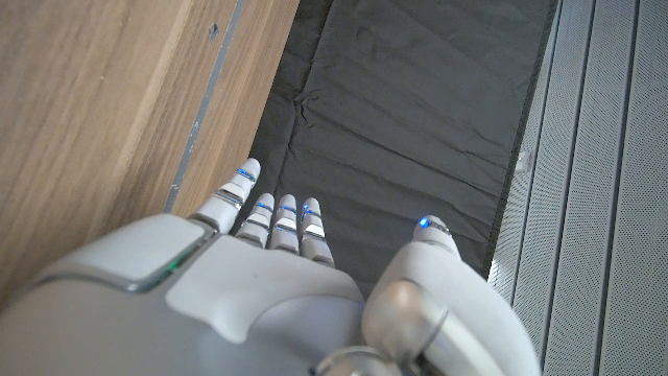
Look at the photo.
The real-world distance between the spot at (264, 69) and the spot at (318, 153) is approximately 10.0 in.
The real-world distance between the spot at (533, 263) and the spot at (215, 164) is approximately 67.9 in.
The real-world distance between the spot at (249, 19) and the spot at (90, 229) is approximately 11.1 in.
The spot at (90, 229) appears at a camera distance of 6.0 in.
